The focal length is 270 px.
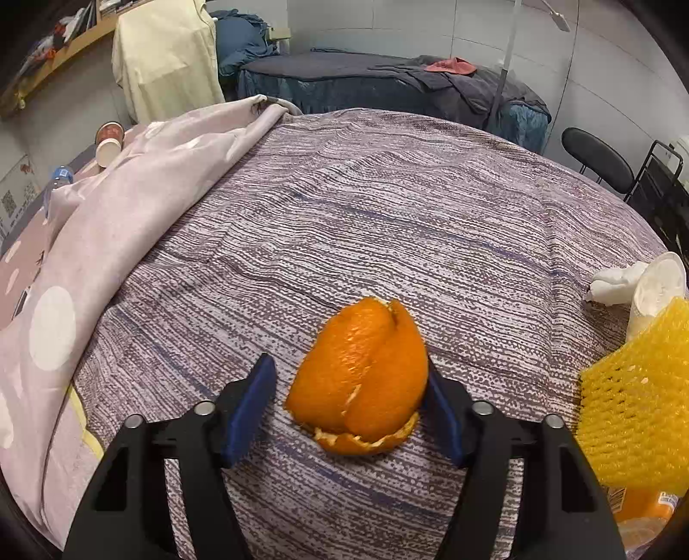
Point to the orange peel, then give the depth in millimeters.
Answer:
[362,379], 87 millimeters

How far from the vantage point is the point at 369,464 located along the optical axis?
9.5 cm

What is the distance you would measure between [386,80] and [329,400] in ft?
2.463

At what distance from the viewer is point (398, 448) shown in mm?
98

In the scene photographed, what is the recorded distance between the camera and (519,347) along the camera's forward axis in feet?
0.388

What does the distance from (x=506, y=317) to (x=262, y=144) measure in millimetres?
337

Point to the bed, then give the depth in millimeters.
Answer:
(431, 216), 182 millimeters

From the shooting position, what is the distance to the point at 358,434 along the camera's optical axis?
0.081 m

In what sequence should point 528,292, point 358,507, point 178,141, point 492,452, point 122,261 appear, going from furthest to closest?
point 178,141
point 122,261
point 528,292
point 358,507
point 492,452

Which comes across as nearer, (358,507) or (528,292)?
(358,507)

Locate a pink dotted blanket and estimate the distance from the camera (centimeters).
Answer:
(129,207), 17.2 centimeters

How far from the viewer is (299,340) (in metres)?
0.134

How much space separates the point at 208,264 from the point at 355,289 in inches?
4.28

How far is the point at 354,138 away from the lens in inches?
10.76

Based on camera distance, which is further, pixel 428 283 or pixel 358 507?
pixel 428 283

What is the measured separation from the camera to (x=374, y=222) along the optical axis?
18.3 cm

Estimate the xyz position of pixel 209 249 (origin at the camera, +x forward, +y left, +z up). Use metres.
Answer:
(0.183, 0.105, 0.031)

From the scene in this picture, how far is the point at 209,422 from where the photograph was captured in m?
0.067

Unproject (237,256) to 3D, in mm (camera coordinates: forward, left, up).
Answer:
(176, 77, 23)
